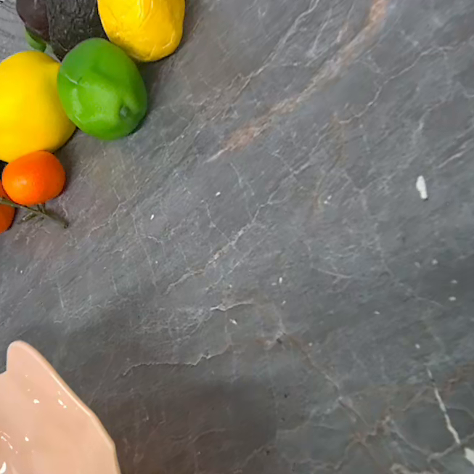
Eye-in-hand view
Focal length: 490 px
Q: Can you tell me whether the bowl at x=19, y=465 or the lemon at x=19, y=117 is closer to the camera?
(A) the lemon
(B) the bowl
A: B
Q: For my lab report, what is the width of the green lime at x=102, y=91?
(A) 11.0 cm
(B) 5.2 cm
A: B
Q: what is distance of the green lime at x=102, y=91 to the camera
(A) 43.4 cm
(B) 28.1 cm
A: B
